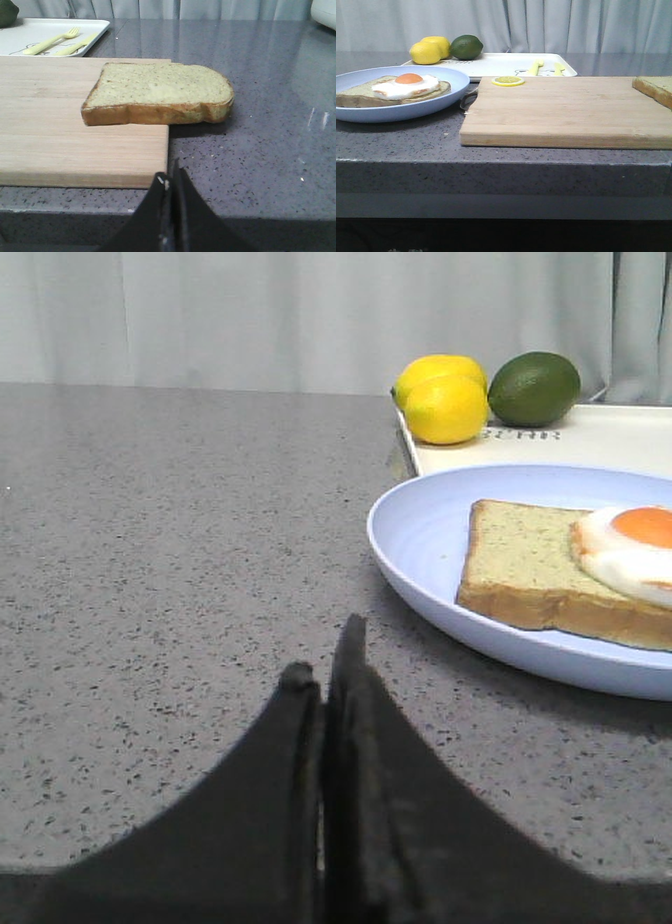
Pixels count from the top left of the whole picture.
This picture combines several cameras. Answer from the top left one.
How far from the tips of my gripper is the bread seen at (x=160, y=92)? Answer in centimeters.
15.0
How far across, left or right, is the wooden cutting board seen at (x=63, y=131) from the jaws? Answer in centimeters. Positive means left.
+9.2
